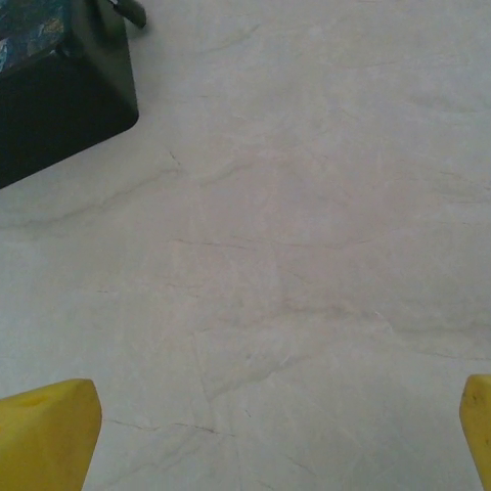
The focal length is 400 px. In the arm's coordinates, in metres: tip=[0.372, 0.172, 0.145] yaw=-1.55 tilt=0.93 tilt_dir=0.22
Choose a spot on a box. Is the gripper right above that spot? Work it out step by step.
Box: pixel (38, 101)
Spot straight below the gripper: (343, 420)
Gap right in the image: about -0.198 m
Gap up in the image: about 0.214 m
Image right, in the arm's axes = (cos(yaw), sin(yaw)) = (cos(-1.55), sin(-1.55)) = (0.021, -1.000)
Image up, in the arm's axes = (-sin(yaw), cos(yaw)) = (1.000, 0.021)
Move = gap right * image right + gap up * image up = -0.198 * (0.021, -1.000) + 0.214 * (1.000, 0.021) = (0.210, 0.202) m
Goal = tip + move = (0.372, 0.172) + (0.210, 0.202) = (0.582, 0.374) m
Length of the move = sqrt(0.210^2 + 0.202^2) = 0.291 m
Lined up (within 0.02 m)? 0.291 >= 0.02, so no
